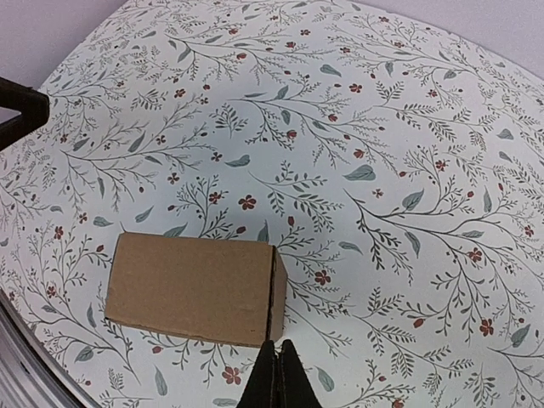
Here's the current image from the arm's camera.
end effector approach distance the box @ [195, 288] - 6.4 centimeters
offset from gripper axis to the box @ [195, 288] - 4.6 centimeters to the left, then 2.7 centimeters down
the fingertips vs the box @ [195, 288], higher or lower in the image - lower
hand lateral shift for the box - 4.6 centimeters to the left
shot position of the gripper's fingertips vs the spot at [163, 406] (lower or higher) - higher
